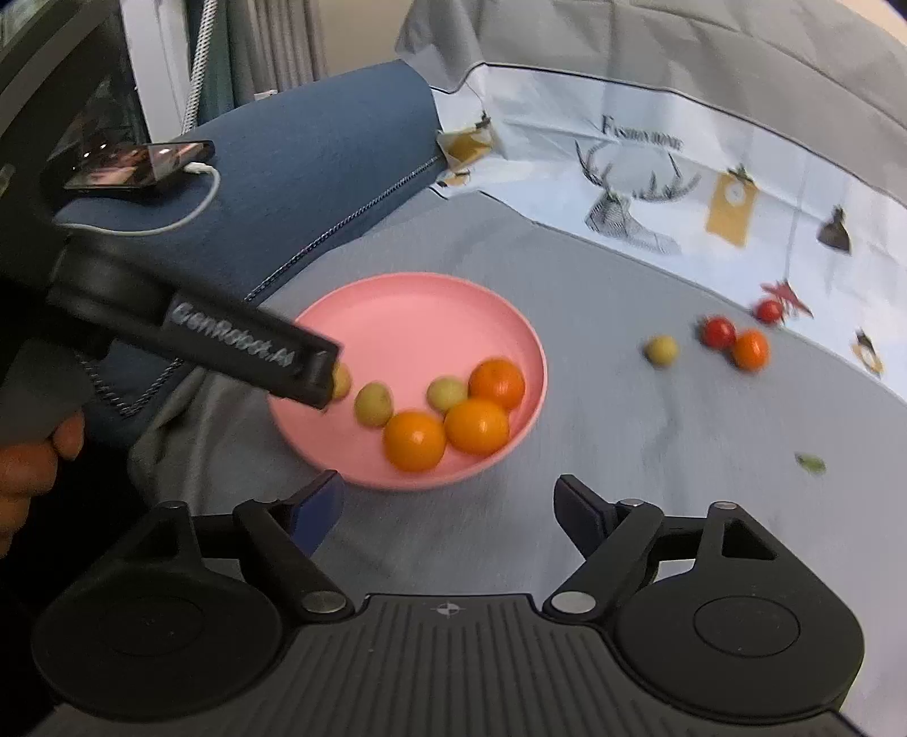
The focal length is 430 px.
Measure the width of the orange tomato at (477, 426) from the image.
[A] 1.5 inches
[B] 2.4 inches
A
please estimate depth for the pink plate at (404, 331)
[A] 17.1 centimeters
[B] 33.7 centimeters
B
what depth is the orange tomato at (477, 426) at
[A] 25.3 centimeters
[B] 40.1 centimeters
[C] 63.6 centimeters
A
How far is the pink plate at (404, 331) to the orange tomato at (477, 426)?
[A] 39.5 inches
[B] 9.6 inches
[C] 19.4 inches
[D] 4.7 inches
D
